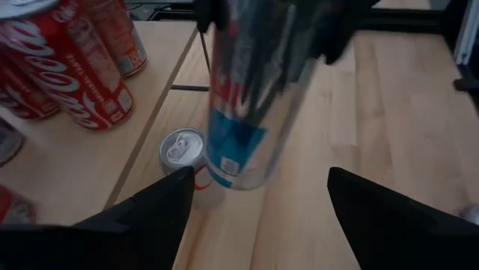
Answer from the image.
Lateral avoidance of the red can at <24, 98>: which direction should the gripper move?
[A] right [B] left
[A]
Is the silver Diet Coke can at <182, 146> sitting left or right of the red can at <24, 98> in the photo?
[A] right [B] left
[A]
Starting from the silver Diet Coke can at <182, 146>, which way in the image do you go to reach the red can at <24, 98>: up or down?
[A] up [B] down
[A]
